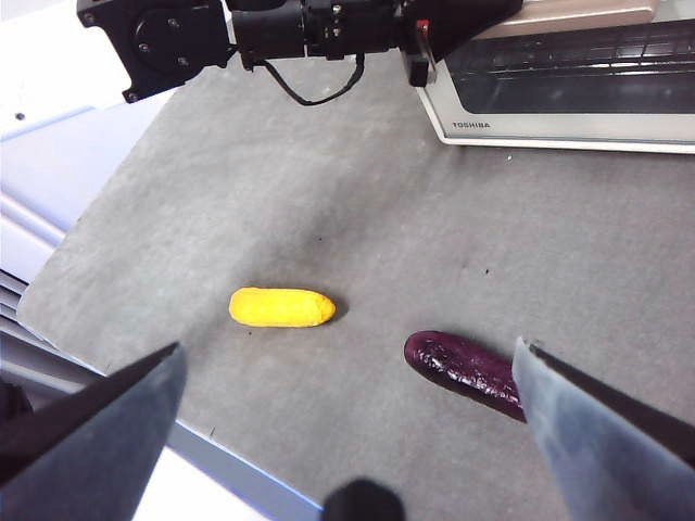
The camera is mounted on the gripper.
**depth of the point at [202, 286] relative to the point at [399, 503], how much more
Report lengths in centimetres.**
55.7 centimeters

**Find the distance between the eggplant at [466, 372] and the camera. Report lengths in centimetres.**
39.7 centimeters

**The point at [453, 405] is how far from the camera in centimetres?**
42.2 centimeters

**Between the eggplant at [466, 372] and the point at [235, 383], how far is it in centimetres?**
26.9 centimeters

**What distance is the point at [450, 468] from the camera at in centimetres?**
6.4 centimeters

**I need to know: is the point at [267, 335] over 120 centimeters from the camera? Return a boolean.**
False

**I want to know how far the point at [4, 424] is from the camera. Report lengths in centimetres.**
6.9 centimeters

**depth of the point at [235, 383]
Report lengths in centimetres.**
54.1 centimeters

